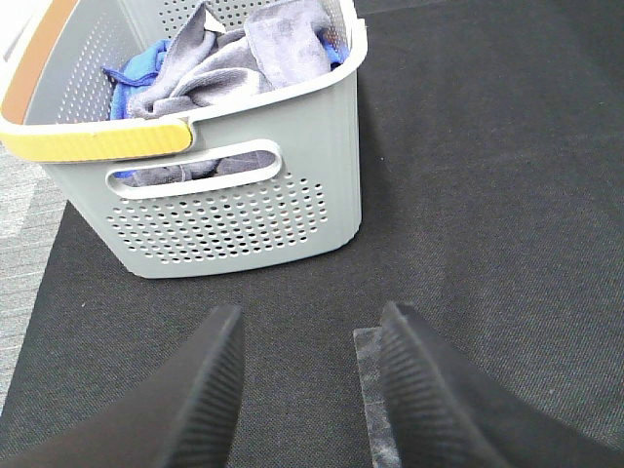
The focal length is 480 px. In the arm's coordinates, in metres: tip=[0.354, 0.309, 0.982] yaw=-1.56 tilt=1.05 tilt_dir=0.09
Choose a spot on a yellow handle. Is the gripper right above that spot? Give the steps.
Yellow handle: pixel (98, 141)
Spot straight below the gripper: below the image
Error right in the image ≈ -0.135 m
Error up in the image ≈ 0.165 m
Image right, in the arm's axes = (cos(yaw), sin(yaw)) = (cos(-1.56), sin(-1.56)) = (0.011, -1.000)
Image up, in the arm's axes = (-sin(yaw), cos(yaw)) = (1.000, 0.011)
Move = error right * image right + error up * image up = -0.135 * (0.011, -1.000) + 0.165 * (1.000, 0.011) = (0.164, 0.137) m
Goal = tip + move = (0.354, 0.309) + (0.164, 0.137) = (0.518, 0.446) m
Distance to move = sqrt(0.164^2 + 0.137^2) = 0.214 m
Lined up (within 0.02 m)? 0.214 >= 0.02, so no
